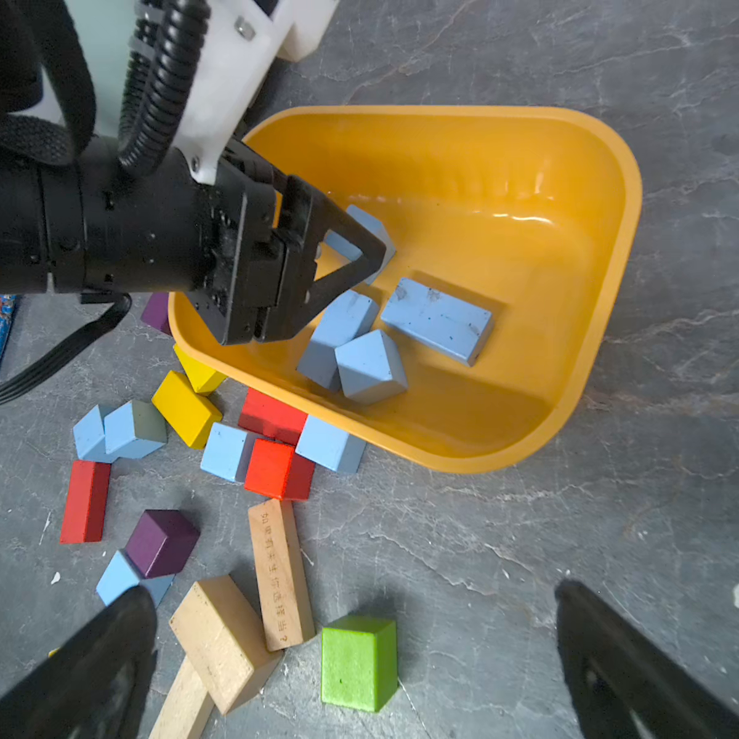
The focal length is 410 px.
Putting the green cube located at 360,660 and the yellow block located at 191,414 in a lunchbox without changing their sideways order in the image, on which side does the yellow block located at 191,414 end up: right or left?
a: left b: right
a: left
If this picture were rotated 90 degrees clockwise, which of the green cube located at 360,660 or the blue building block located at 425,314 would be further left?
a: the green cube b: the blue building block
a: the green cube
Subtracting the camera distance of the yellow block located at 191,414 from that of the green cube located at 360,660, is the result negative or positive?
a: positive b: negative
b: negative
